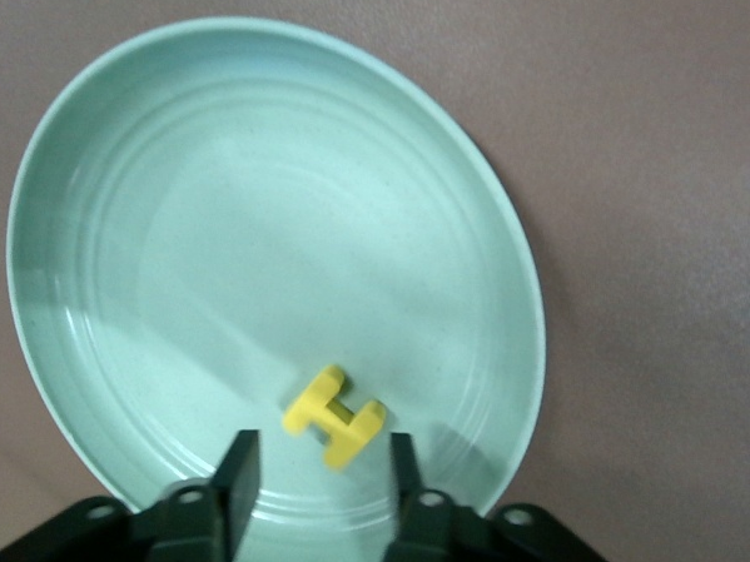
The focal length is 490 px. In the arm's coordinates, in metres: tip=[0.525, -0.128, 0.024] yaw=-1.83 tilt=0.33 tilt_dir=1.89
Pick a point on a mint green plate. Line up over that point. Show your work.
Mint green plate: pixel (247, 209)
Where the gripper would land: (338, 443)
Error right in the picture ≈ -0.035 m
Error up in the picture ≈ 0.086 m
Picture right, in the arm's axes = (cos(yaw), sin(yaw)) = (cos(-1.83), sin(-1.83)) = (-0.256, -0.967)
Picture up, in the arm's axes = (-sin(yaw), cos(yaw)) = (0.967, -0.256)
Move = error right · picture right + error up · picture up = -0.035 · (-0.256, -0.967) + 0.086 · (0.967, -0.256) = (0.092, 0.012) m
New position = tip + move = (0.525, -0.128) + (0.092, 0.012) = (0.617, -0.116) m
Distance to move = √(0.092² + 0.012²) = 0.093 m
Lined up before moving (within 0.02 m)? 0.093 ≥ 0.02, so no
